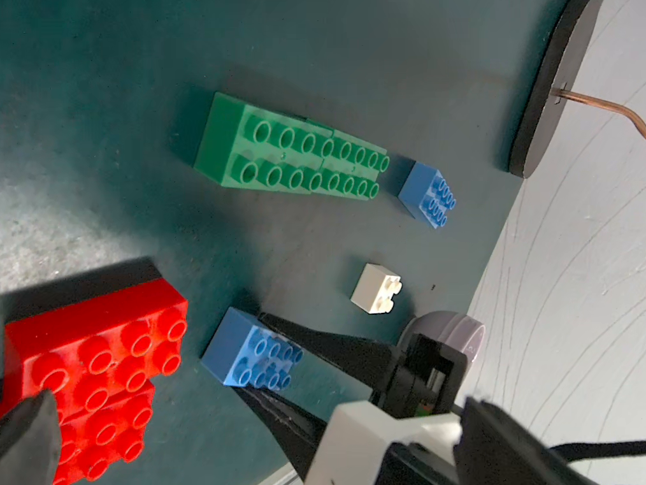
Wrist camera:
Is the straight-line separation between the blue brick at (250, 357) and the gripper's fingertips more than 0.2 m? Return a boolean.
False

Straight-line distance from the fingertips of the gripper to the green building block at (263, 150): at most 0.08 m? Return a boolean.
False

